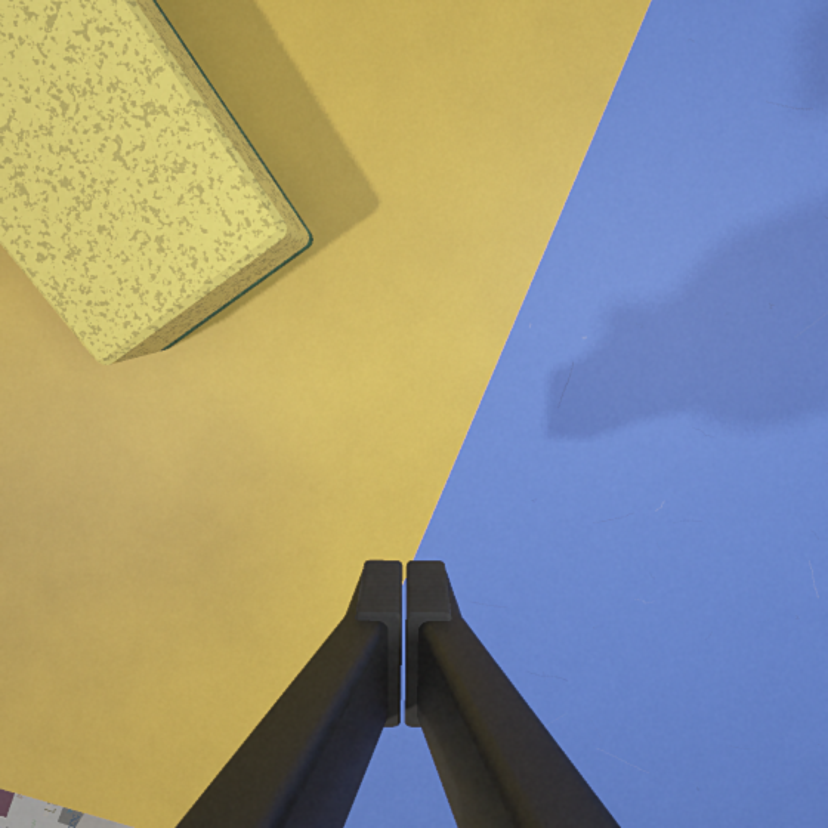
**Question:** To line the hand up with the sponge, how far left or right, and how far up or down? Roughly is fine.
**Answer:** 7cm to the left / 10cm up

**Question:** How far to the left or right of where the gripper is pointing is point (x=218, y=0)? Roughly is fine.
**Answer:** 6cm to the left

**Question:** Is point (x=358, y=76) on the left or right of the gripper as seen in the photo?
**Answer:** left

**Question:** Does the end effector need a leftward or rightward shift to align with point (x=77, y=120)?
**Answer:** left

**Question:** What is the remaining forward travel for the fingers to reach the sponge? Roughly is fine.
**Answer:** 5cm

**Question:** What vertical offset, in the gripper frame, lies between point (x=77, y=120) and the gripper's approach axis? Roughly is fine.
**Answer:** 11cm up

